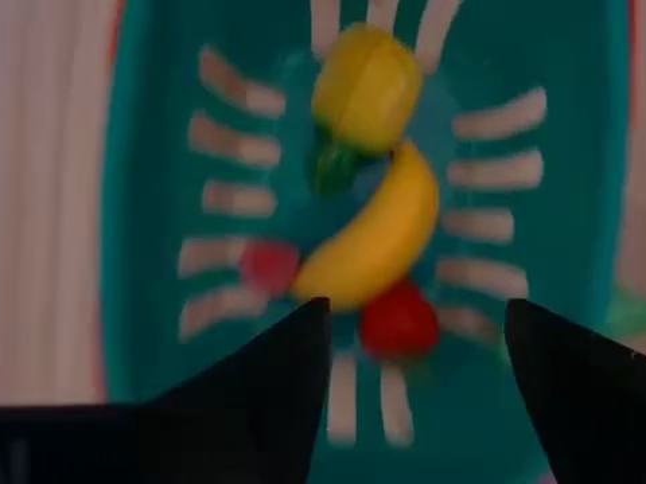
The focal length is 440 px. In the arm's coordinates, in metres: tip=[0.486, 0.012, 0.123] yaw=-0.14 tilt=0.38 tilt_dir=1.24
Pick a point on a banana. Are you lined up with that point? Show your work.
Banana: at (365, 257)
Spot straight below the gripper: (387, 294)
Error right in the picture ≈ -0.010 m
Error up in the picture ≈ 0.017 m
Picture right, in the arm's axes = (cos(yaw), sin(yaw)) = (cos(-0.14), sin(-0.14)) = (0.990, -0.140)
Picture up, in the arm's axes = (-sin(yaw), cos(yaw)) = (0.140, 0.990)
Move = error right · picture right + error up · picture up = -0.010 · (0.990, -0.140) + 0.017 · (0.140, 0.990) = (-0.008, 0.018) m
New position = tip + move = (0.486, 0.012) + (-0.008, 0.018) = (0.478, 0.030) m
Distance to move = √((-0.008)² + 0.018²) = 0.01970 m
Lined up (within 0.02 m)? 0.01970 < 0.02, so yes
